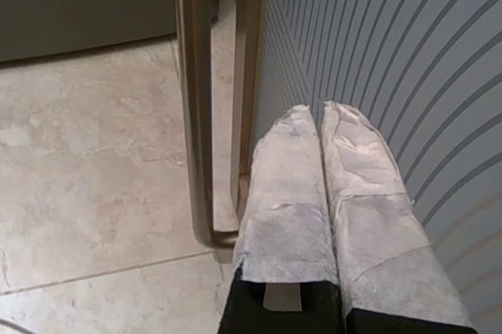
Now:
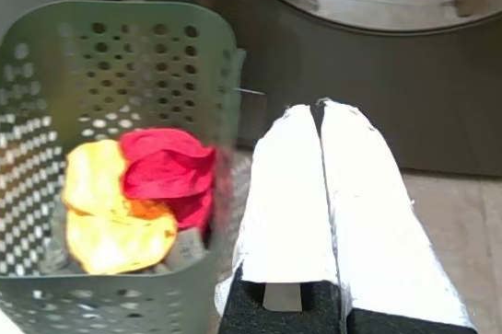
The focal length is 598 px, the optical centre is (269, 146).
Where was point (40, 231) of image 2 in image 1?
out of view
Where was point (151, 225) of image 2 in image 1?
out of view
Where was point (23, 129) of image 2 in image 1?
out of view
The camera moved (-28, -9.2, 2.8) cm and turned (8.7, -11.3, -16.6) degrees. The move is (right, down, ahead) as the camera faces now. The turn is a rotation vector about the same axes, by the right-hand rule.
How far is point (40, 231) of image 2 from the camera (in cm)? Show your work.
Same point in image 1: out of view, so can't triangulate
Depth by eye ≈ 77.1 cm
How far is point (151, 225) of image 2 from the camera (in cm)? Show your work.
Same point in image 1: out of view, so can't triangulate
Depth by eye ≈ 74.6 cm
